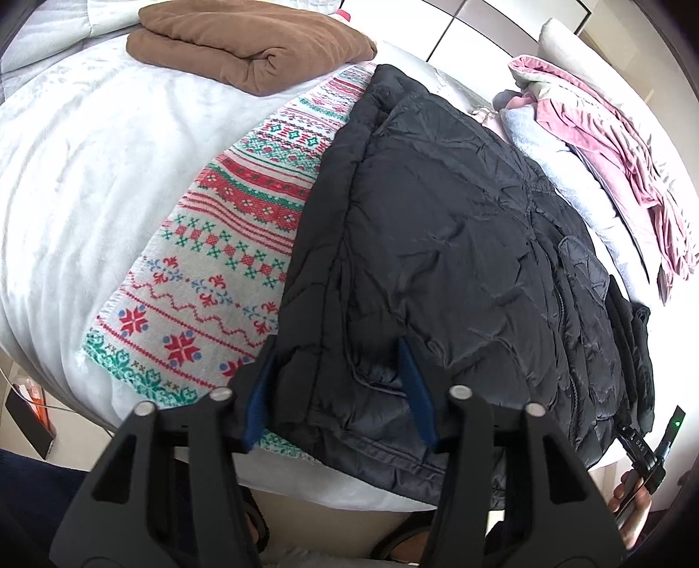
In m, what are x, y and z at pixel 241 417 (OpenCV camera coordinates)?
(-0.030, 0.042, 0.068)

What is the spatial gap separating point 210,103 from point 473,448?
31.9 cm

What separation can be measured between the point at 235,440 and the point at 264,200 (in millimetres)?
151

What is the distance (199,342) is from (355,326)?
78 millimetres

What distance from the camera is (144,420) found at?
0.182 ft

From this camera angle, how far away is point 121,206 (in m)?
0.129

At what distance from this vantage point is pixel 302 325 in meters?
0.115

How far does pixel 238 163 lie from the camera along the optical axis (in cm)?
18.1

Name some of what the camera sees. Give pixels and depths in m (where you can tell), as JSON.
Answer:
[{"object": "black quilted puffer jacket", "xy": [437, 245], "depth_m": 0.176}, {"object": "folded brown garment", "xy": [245, 49]}, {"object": "red-and-green patterned blanket", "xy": [219, 245]}]

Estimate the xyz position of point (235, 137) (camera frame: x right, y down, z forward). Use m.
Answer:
(-0.092, -0.122, 0.198)

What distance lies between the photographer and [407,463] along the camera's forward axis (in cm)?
10.0

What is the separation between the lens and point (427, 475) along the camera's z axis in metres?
0.097

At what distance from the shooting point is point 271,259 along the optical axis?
15.5 centimetres

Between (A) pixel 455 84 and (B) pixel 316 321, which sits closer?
(B) pixel 316 321

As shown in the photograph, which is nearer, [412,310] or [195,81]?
[412,310]

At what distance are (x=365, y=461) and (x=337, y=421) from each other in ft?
0.086

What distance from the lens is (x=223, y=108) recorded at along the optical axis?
212 millimetres
